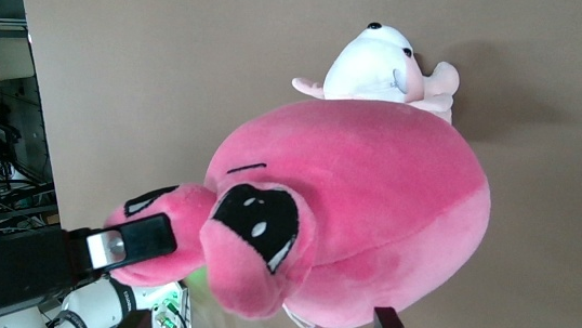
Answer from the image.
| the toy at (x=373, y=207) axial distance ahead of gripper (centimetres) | 1.9 |
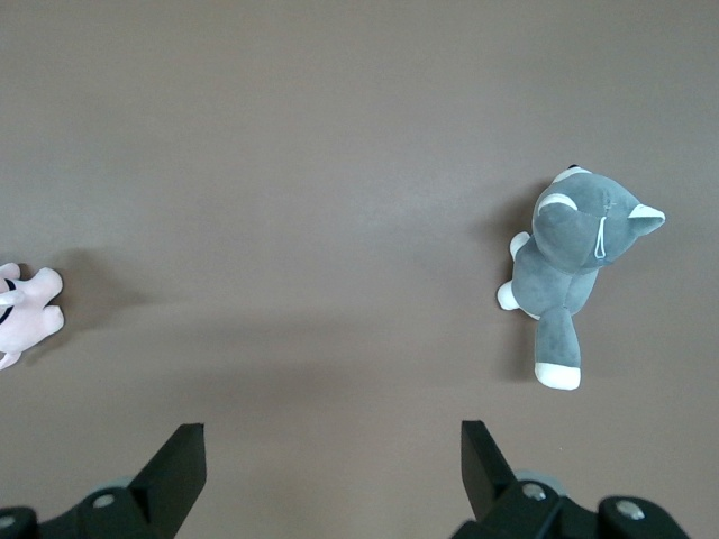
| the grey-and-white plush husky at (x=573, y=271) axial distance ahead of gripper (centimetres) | 35.3 |
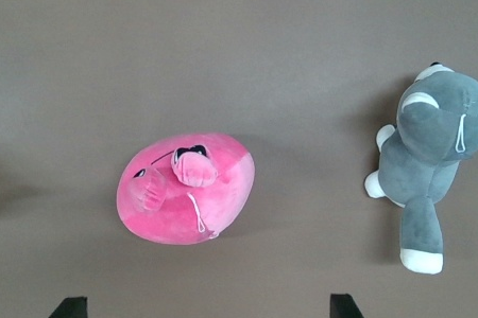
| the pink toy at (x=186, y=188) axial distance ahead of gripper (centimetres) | 30.6 |
